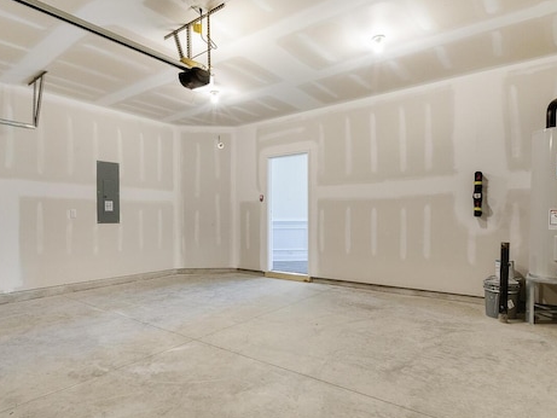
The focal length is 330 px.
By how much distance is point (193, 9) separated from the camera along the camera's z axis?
2.68 meters

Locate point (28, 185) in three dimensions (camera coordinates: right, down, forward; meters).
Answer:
(-3.38, -0.32, 4.11)

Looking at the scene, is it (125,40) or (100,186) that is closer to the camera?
(125,40)

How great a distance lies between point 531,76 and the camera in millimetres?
4163

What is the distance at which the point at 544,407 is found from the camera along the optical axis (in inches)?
79.5

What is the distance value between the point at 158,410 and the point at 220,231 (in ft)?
15.3

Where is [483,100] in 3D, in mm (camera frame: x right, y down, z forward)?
(2452, -1307, 4386)

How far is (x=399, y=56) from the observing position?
12.4 feet

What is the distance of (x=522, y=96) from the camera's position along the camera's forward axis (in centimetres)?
420

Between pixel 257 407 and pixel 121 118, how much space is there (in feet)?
16.3

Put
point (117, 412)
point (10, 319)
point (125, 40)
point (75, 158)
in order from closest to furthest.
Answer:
1. point (117, 412)
2. point (125, 40)
3. point (10, 319)
4. point (75, 158)

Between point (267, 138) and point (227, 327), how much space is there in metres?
3.84

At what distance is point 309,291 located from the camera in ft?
16.0

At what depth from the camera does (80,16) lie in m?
2.70

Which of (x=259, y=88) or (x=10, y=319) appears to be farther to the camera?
(x=259, y=88)

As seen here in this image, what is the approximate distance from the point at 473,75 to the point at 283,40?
8.50 feet

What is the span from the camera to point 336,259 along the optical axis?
212 inches

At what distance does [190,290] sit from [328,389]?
313cm

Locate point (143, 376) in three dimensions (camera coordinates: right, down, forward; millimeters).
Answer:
(-925, 1138, 2131)

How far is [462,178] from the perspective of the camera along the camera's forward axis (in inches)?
177

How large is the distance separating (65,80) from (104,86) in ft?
1.48

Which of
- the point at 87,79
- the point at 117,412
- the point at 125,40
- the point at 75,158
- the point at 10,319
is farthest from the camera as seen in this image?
the point at 75,158

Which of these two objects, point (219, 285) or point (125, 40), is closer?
point (125, 40)
